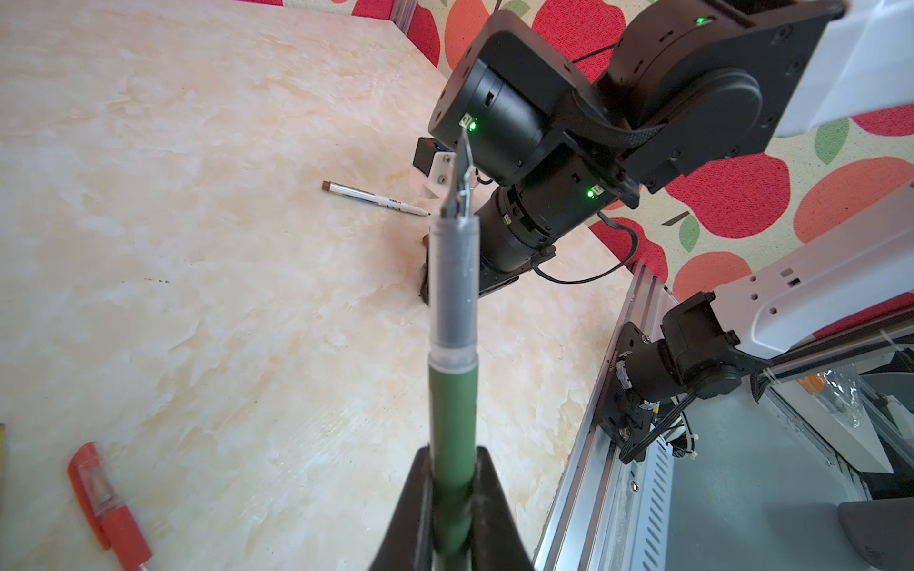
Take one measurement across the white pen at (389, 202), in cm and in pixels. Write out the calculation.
True span ≈ 12.9 cm
Edge pixels: (322, 185), (429, 213)
Span in the image = √((429 - 322)² + (213 - 185)²) = 111 px
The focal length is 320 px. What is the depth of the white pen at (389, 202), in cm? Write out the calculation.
Depth = focal length · true span / span in the image = 320 · 12.9 / 111 = 37.2 cm
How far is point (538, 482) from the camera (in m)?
0.300
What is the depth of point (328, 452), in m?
0.234
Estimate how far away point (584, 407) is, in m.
0.376
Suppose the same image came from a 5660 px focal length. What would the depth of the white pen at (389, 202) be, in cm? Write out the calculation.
Depth = focal length · true span / span in the image = 5660 · 12.9 / 111 = 657.8 cm
